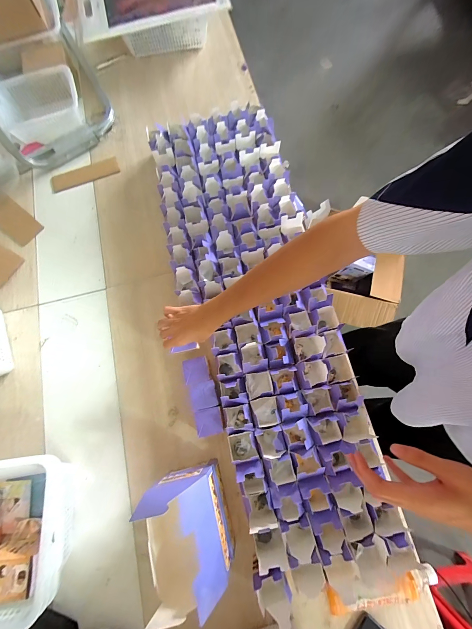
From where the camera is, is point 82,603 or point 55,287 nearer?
point 82,603

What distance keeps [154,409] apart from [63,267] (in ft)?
1.705

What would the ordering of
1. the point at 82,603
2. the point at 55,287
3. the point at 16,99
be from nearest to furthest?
the point at 82,603, the point at 55,287, the point at 16,99

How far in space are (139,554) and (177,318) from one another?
0.539 metres

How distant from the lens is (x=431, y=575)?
0.492m

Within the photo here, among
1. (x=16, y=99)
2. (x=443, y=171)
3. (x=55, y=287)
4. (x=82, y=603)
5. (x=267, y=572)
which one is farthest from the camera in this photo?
(x=16, y=99)

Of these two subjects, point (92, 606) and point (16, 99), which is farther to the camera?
point (16, 99)

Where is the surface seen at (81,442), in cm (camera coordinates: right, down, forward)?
(-39.2, 32.9, 63.9)

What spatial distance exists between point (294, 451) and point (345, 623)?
359 mm

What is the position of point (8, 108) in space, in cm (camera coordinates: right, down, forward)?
(-76.5, -68.4, 91.1)

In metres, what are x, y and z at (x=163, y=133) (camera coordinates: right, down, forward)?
(-0.220, -0.538, 0.820)

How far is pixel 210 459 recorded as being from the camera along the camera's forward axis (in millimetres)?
605

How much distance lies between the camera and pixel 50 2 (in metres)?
1.020

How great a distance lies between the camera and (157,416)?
2.085 feet

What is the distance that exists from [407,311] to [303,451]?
35.25 inches

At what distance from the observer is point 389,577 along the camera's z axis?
18.86 inches

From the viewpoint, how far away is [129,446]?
606mm

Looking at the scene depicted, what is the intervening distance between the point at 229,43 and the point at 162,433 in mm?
1319

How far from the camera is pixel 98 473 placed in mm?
628

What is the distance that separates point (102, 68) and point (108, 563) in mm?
1542

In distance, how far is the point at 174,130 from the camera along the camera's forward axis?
0.839 metres

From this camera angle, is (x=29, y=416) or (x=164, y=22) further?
(x=164, y=22)

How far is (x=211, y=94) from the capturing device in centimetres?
104.1
